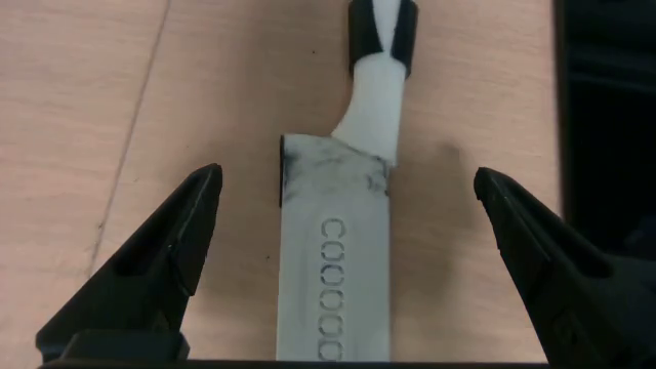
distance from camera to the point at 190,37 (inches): 6.6
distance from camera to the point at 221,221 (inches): 5.6
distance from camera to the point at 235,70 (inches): 6.5
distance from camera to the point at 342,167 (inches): 5.5
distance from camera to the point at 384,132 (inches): 5.8
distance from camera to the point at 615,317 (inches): 2.5
